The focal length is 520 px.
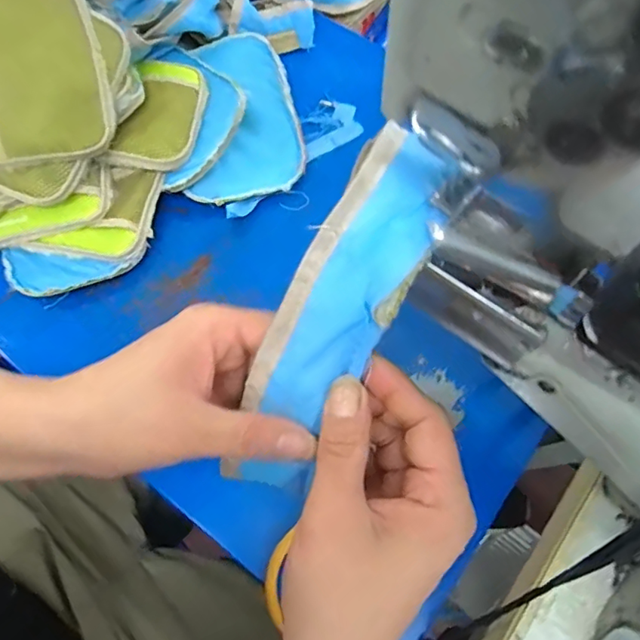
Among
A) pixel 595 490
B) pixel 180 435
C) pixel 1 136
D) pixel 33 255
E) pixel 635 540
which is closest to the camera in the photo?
pixel 180 435

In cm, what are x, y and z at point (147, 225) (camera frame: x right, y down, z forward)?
(-17.1, -9.4, 51.7)

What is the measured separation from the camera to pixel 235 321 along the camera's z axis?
10.38 inches

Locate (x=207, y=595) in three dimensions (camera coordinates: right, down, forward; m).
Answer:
(-0.107, 0.262, 0.497)

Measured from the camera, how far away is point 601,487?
378 mm

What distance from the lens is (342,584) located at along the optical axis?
0.21 meters

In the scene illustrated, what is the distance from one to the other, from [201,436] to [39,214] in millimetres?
384

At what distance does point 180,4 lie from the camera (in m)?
0.54

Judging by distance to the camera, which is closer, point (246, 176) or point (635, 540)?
point (635, 540)

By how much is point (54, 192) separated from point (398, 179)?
38.5 centimetres

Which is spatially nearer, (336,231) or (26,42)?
(336,231)

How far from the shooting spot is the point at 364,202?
9.90 inches

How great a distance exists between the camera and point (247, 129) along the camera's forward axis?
56.0 centimetres

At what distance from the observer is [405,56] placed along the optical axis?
6.54 inches

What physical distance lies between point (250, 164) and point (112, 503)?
371 mm

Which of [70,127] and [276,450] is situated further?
[70,127]

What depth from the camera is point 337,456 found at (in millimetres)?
232

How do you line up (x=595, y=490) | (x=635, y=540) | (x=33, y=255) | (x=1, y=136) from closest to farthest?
(x=635, y=540) → (x=595, y=490) → (x=1, y=136) → (x=33, y=255)

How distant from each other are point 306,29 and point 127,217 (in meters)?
0.33

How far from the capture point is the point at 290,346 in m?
0.25

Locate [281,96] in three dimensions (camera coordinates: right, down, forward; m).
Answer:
(-0.043, -0.249, 0.583)

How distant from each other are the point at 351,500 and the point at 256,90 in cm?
48.6

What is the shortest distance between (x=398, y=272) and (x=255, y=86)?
0.42m
